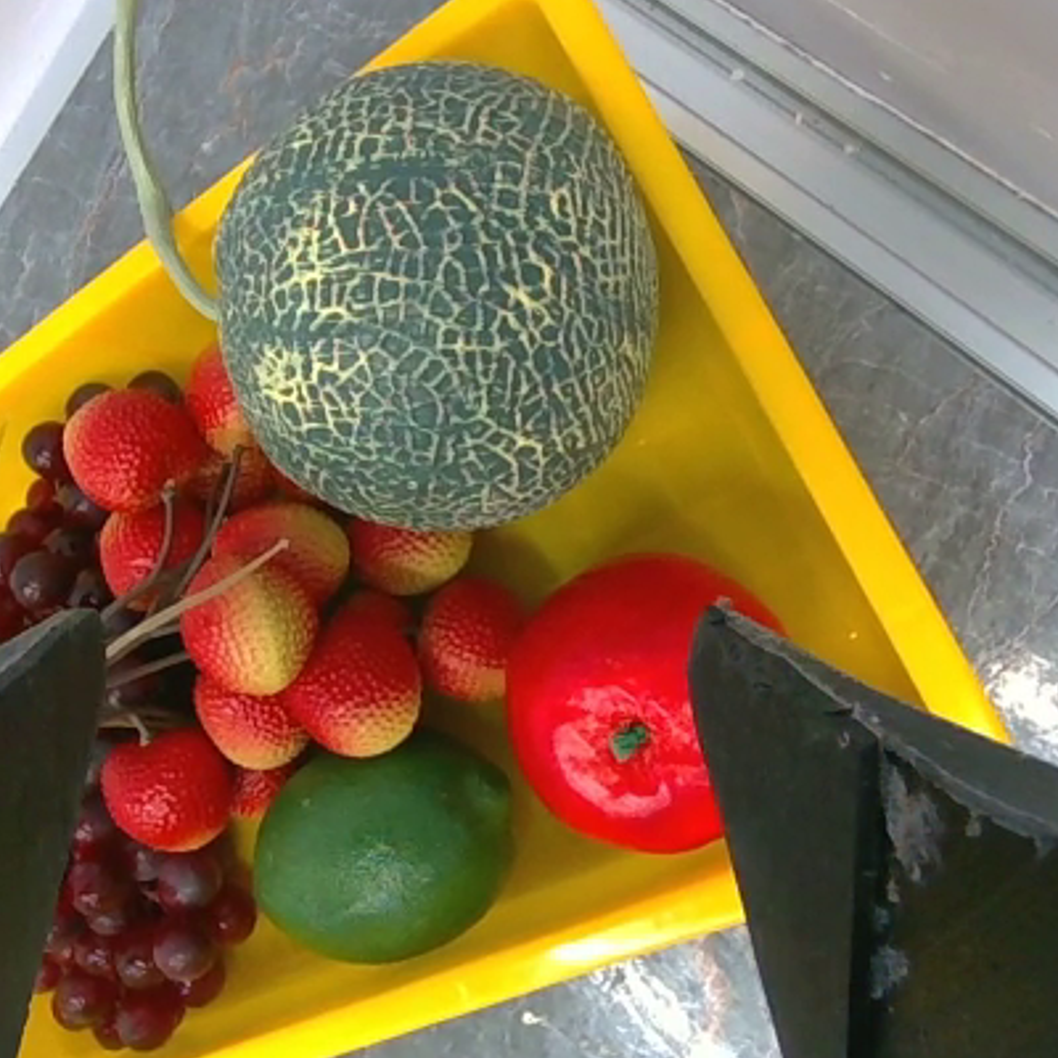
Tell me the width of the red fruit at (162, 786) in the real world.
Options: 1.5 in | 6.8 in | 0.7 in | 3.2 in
1.5 in
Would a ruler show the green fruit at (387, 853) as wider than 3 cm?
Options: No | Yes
Yes
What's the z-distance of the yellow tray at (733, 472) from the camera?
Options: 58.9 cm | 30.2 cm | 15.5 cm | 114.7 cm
30.2 cm
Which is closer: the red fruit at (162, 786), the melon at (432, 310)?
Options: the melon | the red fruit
the melon
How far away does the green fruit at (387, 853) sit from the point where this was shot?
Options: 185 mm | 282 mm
282 mm
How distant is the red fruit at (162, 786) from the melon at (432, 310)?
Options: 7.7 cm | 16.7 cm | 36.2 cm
16.7 cm
